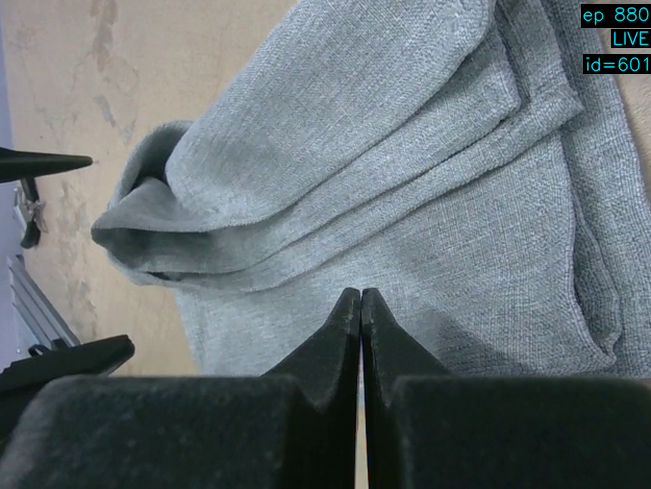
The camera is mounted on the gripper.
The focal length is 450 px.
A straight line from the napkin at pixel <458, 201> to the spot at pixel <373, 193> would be 0.033 meters long.
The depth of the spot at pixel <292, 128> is 0.184 meters.
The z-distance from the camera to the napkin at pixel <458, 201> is 0.147 meters.
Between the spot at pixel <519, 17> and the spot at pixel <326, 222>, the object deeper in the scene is the spot at pixel <326, 222>.
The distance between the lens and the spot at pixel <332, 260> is 0.196 meters.
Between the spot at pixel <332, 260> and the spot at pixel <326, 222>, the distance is 0.018 meters.
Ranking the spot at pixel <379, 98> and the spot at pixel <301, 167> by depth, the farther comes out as the spot at pixel <301, 167>.
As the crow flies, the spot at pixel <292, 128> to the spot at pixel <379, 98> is 0.044 meters.
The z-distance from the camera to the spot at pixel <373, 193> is 0.167 meters.
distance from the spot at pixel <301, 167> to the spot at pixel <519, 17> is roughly 0.097 meters
